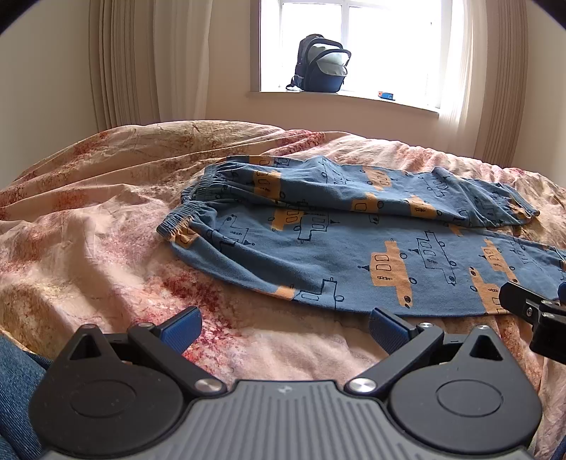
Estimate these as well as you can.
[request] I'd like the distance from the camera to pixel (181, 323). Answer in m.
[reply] about 0.110 m
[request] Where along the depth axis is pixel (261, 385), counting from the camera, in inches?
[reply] about 2.4 in
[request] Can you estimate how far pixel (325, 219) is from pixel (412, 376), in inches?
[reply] about 10.0 in
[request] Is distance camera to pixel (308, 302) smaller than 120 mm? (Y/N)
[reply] N
